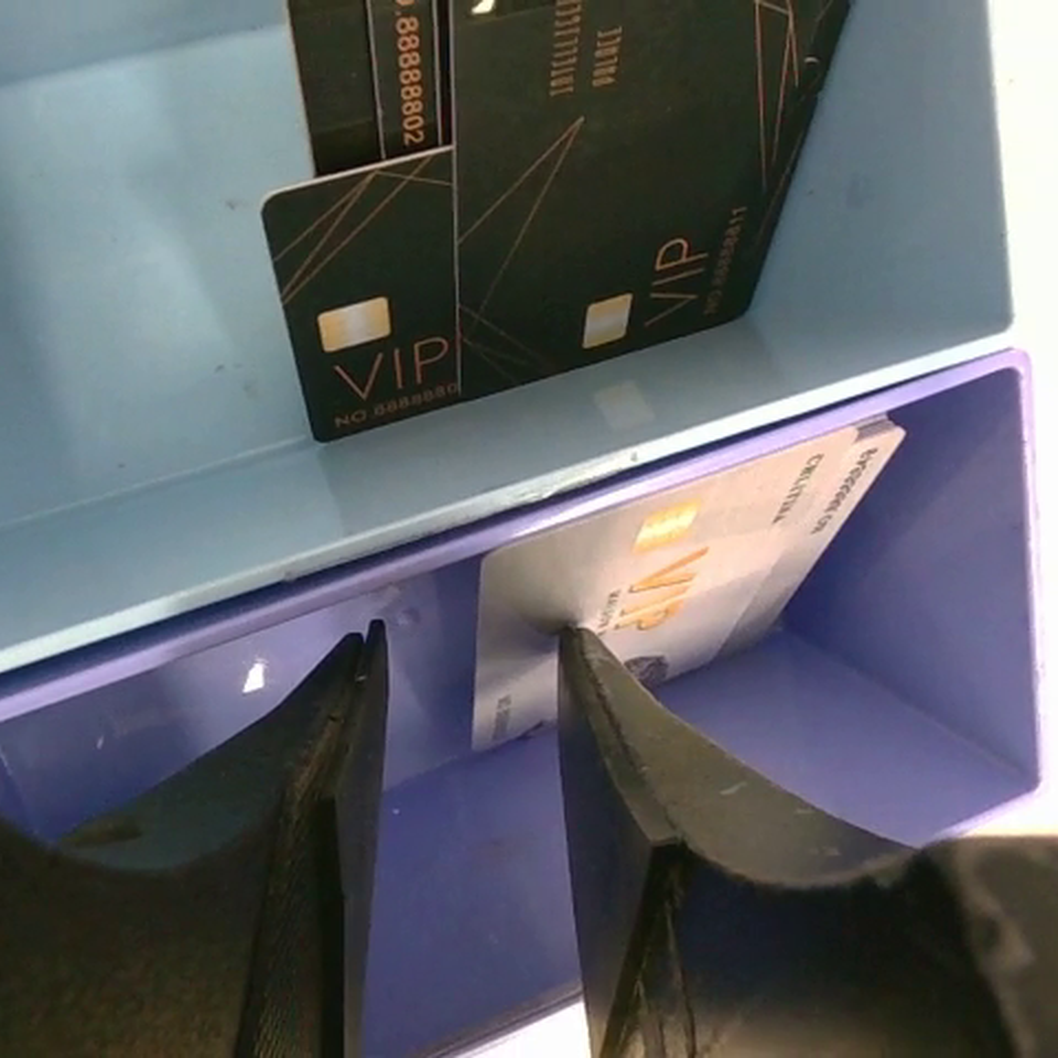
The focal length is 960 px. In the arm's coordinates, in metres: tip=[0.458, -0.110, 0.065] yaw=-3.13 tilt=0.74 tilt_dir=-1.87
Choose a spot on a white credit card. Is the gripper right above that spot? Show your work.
White credit card: pixel (644, 574)
Where the gripper would land: (463, 645)
Offset right in the image ≈ 0.028 m
Offset up in the image ≈ 0.012 m
Image right, in the arm's axes = (cos(yaw), sin(yaw)) = (cos(-3.13), sin(-3.13)) = (-1.000, -0.012)
Image up, in the arm's axes = (-sin(yaw), cos(yaw)) = (0.012, -1.000)
Move = offset right × image right + offset up × image up = 0.028 × (-1.000, -0.012) + 0.012 × (0.012, -1.000) = (-0.028, -0.012) m
New position = tip + move = (0.458, -0.110) + (-0.028, -0.012) = (0.430, -0.122) m
Length of the move = √((-0.028)² + (-0.012)²) = 0.030 m
Lined up (within 0.02 m)? 0.030 ≥ 0.02, so no
